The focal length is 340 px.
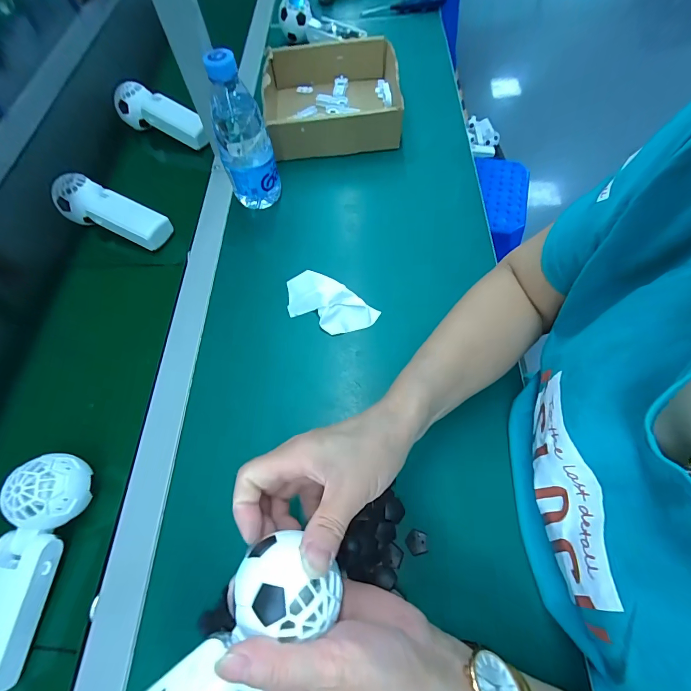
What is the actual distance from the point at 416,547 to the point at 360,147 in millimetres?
523

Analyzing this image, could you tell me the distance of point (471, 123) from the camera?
1581mm

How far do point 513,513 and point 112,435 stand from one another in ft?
1.36

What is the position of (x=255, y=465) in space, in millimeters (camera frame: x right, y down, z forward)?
(-59, 79, 216)

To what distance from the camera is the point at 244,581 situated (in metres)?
0.18

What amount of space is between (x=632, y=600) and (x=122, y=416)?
451 millimetres

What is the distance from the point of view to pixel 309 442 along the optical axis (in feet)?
0.71

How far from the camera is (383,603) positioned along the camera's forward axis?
0.680 ft

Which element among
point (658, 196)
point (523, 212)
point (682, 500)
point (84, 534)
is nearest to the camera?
point (682, 500)

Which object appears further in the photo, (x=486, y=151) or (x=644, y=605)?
(x=486, y=151)

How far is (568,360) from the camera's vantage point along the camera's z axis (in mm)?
238

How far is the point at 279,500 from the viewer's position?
249 millimetres

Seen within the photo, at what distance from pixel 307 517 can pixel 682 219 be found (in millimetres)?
286

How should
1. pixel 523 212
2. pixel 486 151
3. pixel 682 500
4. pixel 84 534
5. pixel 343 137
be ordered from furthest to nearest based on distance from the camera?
1. pixel 486 151
2. pixel 523 212
3. pixel 343 137
4. pixel 84 534
5. pixel 682 500

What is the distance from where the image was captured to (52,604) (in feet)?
0.91

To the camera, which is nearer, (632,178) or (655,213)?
(655,213)

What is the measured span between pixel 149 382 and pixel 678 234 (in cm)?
46.5

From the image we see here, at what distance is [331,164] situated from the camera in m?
0.53

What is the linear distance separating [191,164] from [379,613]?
2.319 feet

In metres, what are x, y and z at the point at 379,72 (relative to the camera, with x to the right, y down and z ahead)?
(0.056, -0.465, 0.620)

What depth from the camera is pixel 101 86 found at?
22.45 inches

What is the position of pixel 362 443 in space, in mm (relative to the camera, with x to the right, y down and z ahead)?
(10, 63, 210)

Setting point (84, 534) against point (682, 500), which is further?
point (84, 534)
